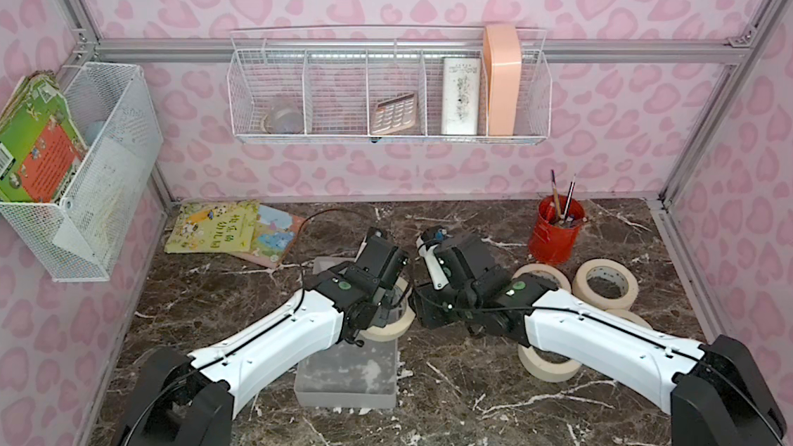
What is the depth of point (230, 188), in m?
1.257
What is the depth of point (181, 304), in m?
1.061
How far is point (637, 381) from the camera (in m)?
0.519
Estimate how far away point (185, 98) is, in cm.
107.1
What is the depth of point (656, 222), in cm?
120.3
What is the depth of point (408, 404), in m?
0.919
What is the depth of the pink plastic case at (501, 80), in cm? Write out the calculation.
Actual span ≈ 18.3 cm
Edge pixels: (501, 24), (501, 136)
Span in pixels = 136 - 24 = 112 px
Focal length ≈ 530 px
Depth = focal length × actual span / span in pixels = 530 × 18.3 / 112 = 86.6 cm
